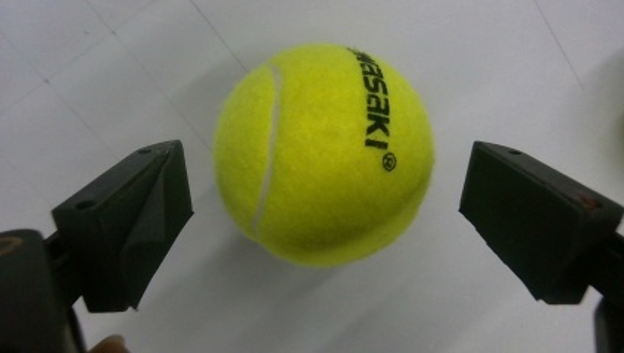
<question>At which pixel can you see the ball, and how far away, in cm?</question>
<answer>(x=324, y=150), 7.2 cm</answer>
